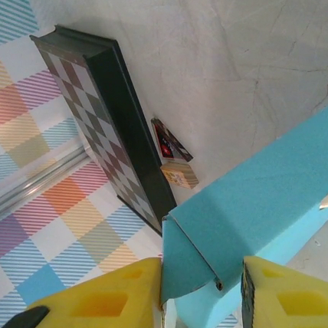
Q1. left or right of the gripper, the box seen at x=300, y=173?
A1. right

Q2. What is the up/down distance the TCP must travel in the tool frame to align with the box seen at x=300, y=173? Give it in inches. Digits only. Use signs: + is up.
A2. 0.7

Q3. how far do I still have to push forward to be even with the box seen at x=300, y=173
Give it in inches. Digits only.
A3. 1.2

